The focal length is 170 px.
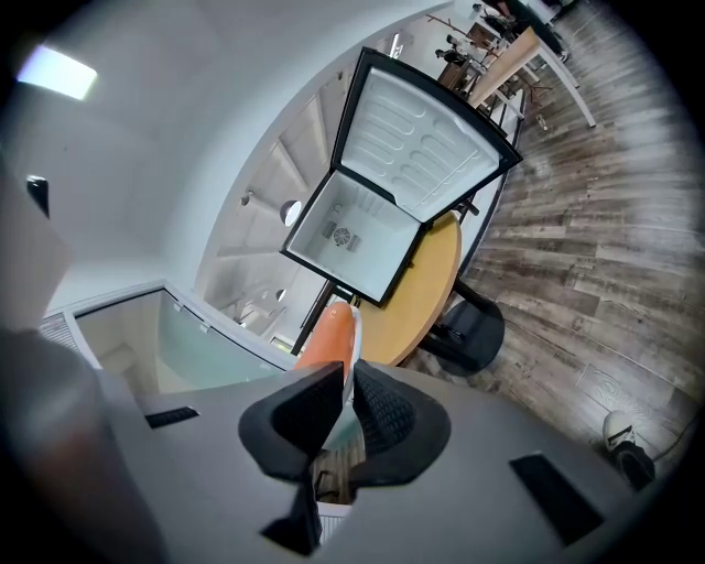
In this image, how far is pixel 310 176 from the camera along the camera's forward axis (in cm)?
374.5

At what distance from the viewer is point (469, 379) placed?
0.775m

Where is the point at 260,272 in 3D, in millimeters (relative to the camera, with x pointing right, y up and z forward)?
(-2391, 170, 4086)

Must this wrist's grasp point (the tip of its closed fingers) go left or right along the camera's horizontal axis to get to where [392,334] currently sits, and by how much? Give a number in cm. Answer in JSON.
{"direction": "right", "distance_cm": 14.5}

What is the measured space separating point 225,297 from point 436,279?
4.725 meters

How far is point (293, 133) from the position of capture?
2888 millimetres

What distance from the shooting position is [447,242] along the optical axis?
494 millimetres

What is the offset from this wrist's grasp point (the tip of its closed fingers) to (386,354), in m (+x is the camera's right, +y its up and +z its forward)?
(0.118, -0.184, 0.386)

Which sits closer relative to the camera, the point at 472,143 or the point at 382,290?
the point at 472,143

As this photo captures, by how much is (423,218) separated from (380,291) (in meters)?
0.324

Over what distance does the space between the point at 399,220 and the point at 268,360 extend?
4.559ft

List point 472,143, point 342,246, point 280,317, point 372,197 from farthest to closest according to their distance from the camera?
point 280,317
point 342,246
point 372,197
point 472,143

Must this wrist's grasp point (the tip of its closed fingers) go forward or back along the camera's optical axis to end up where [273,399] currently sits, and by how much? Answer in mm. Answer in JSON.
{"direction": "back", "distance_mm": 50}

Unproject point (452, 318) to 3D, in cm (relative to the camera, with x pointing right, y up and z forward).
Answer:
(79.4, -31.3, 117.0)

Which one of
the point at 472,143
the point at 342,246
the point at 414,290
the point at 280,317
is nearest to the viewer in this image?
the point at 472,143

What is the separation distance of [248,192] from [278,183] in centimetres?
130.4

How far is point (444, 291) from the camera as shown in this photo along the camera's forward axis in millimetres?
411

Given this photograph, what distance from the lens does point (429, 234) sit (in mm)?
647

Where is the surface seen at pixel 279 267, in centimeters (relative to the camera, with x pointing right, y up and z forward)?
(-190.3, 31.7, 421.0)

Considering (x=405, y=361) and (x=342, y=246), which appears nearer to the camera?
(x=342, y=246)

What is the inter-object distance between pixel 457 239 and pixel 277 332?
5036 mm

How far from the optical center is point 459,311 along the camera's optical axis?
1.133 meters

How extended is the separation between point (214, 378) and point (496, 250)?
2.634 meters

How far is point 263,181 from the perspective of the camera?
314.1cm

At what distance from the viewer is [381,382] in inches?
3.06

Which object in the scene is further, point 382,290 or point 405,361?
point 405,361

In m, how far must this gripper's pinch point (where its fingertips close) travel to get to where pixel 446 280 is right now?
0.412
